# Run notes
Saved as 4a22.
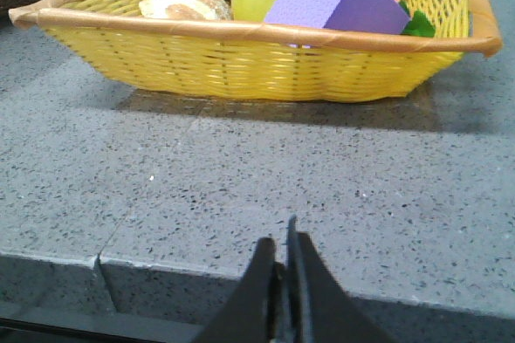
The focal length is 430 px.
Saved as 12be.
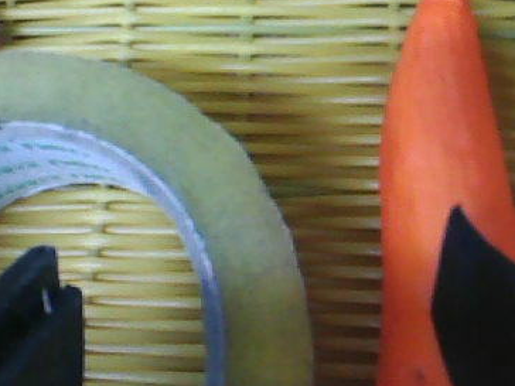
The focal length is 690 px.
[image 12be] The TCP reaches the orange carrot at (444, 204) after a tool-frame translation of 1.5 inches to the right, 0.1 inches up and 1.1 inches forward.
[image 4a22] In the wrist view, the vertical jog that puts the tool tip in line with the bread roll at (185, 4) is 2.4 inches up.
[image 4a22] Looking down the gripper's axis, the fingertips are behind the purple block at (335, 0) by 6.7 inches.
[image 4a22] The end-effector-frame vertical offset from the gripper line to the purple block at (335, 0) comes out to 2.6 inches up.
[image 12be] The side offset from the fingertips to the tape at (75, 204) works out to 1.8 inches to the left.
